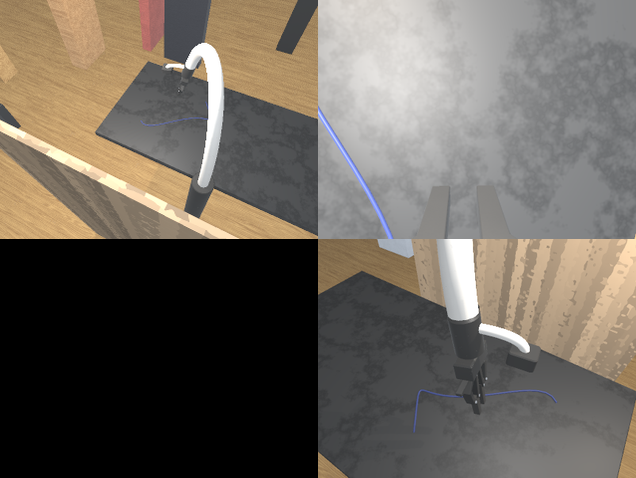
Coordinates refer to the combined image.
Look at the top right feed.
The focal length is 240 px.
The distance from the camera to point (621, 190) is 10.5 inches.
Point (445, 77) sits 9.0 inches from the camera.
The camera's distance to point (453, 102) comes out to 9.1 inches.
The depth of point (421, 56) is 8.8 inches.
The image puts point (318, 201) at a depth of 8.5 inches.
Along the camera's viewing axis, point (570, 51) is 9.7 inches out.
